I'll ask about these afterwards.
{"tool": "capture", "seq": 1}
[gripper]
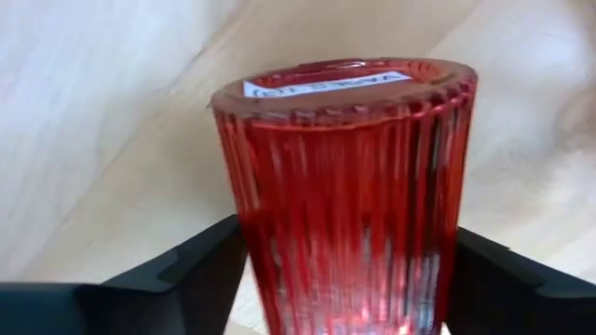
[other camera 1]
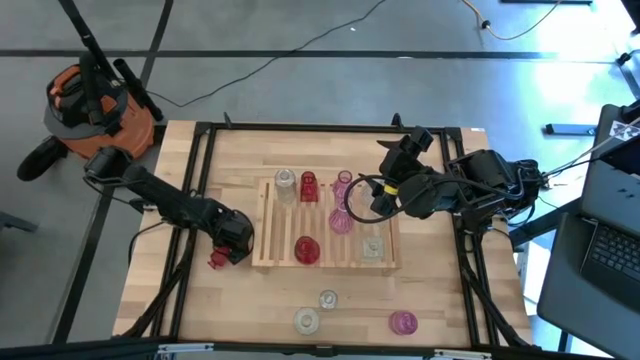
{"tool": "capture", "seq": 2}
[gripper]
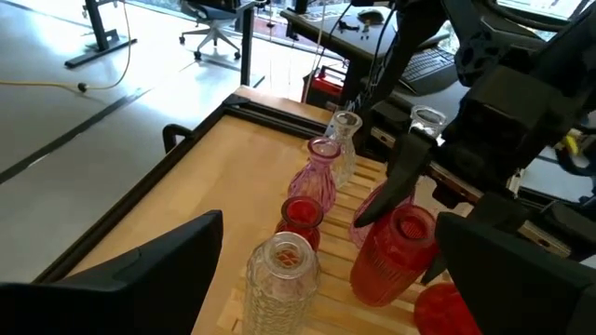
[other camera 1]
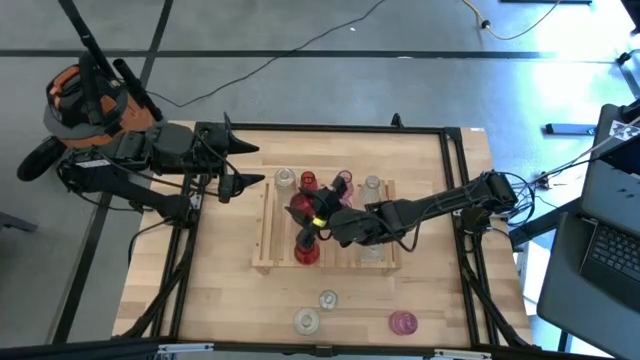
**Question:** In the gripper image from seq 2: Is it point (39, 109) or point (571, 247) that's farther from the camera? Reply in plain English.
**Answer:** I'd go with point (39, 109).

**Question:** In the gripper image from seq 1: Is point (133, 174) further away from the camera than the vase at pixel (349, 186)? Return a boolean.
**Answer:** true

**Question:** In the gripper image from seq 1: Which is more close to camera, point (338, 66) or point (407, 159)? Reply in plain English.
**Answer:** Point (407, 159) is closer.

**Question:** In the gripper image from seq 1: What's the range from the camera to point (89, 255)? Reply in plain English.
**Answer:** Roughly 10.4 cm from the viewpoint.

